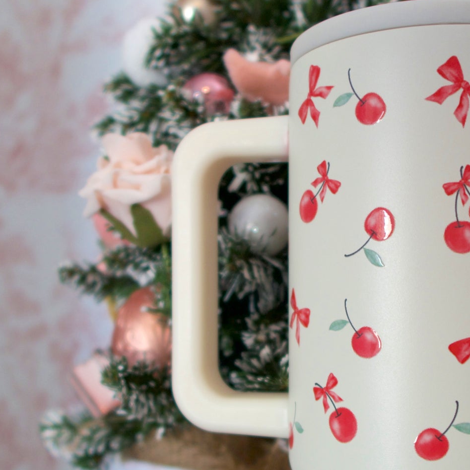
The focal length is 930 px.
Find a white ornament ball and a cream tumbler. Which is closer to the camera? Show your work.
White ornament ball: at (139, 54), depth ≈ 49.3 cm
Cream tumbler: at (418, 374), depth ≈ 30.3 cm
Comparison: 30.3 < 49.3
Answer: cream tumbler
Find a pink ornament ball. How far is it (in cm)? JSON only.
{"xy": [141, 332], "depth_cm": 44.8}
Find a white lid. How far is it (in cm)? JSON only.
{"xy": [437, 17], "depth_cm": 30.2}
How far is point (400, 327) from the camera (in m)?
0.30
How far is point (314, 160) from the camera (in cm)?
32.3
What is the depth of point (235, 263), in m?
0.42
